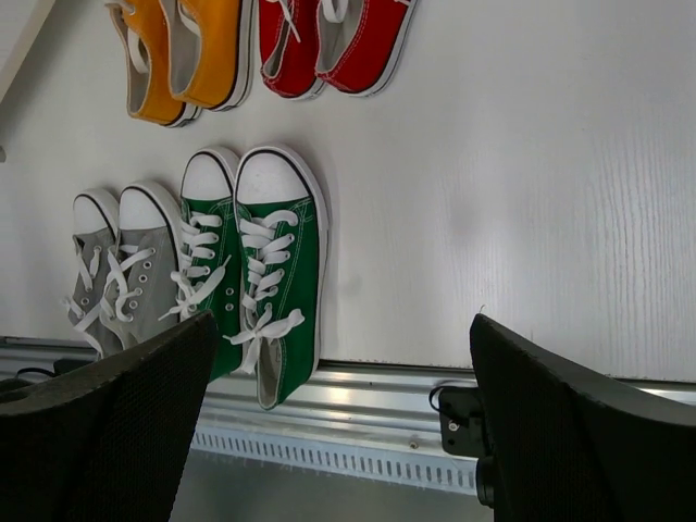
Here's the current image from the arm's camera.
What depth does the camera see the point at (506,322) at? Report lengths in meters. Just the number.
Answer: 0.393
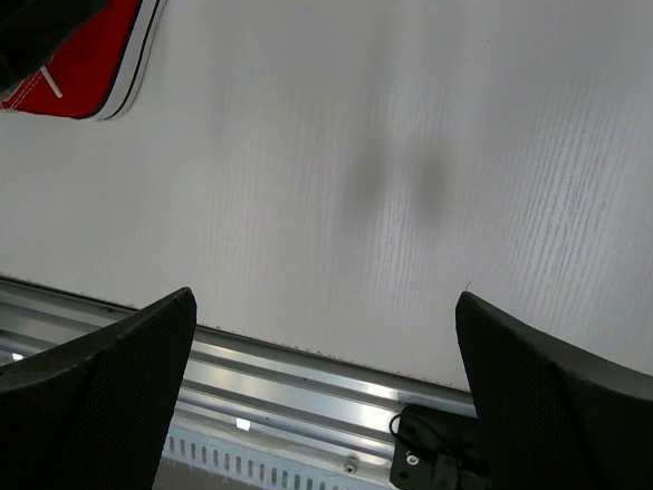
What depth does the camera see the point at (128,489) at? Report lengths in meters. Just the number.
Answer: 0.104
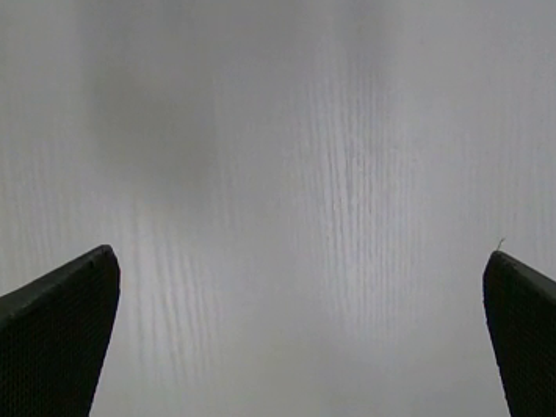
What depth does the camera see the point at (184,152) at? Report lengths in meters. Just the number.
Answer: 0.317
